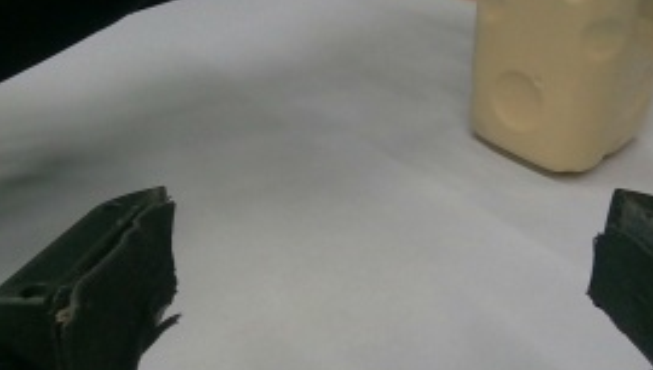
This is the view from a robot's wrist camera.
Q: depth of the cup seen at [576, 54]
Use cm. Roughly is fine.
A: About 24 cm.
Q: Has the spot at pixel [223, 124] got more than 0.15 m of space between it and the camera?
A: Yes
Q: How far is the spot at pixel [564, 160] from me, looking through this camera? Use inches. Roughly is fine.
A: 11 in from the camera.
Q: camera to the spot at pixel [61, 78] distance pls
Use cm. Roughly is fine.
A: Its depth is about 45 cm.
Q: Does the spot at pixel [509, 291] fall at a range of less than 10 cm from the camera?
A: No
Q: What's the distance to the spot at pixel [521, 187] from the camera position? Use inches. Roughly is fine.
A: 11 in.
